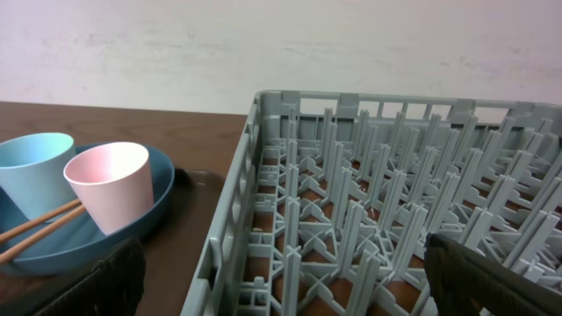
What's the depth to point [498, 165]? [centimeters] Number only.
45.1
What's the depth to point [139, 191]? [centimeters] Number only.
28.0
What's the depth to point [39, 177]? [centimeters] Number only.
28.1
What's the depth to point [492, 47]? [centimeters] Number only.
50.6
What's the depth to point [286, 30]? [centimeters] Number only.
52.0
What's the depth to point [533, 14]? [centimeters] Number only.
47.8
